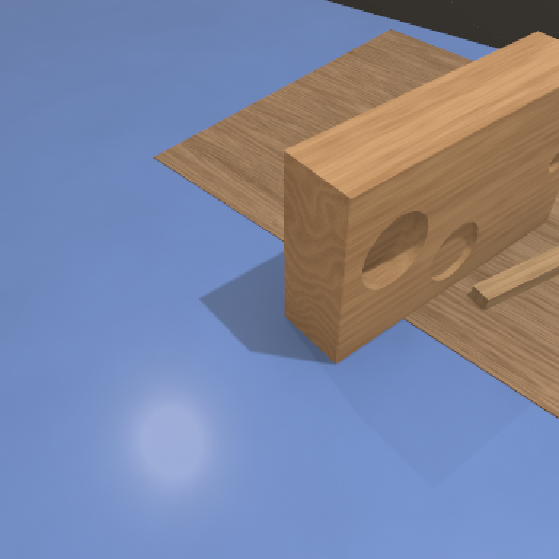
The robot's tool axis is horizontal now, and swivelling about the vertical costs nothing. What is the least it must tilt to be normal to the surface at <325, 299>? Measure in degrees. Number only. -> 0
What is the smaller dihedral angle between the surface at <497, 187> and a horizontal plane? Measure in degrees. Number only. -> 90
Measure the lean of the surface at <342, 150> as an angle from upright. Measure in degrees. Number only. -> 90
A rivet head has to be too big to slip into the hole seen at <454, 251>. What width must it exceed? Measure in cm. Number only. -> 3.6
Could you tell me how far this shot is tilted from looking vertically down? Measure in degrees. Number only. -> 44
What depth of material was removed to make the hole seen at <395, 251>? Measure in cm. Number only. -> 1.4
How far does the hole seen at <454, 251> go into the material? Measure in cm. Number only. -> 0.4
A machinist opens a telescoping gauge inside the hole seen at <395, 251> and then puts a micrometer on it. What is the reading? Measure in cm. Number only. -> 4.3
